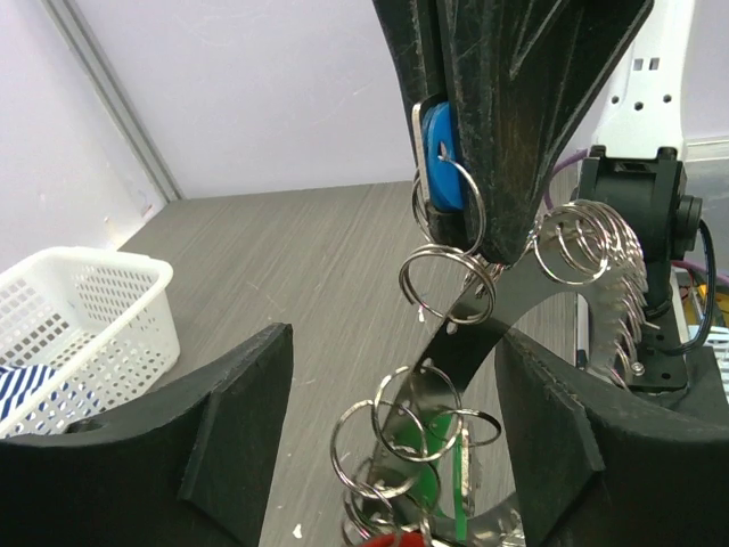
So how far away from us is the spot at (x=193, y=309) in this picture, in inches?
24.9 in.
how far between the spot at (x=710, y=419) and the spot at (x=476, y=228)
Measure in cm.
33.9 cm.
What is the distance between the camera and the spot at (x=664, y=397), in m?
0.351 m.
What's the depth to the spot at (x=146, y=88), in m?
0.825 m.
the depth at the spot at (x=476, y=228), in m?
0.099 m.
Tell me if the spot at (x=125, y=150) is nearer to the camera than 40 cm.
No.
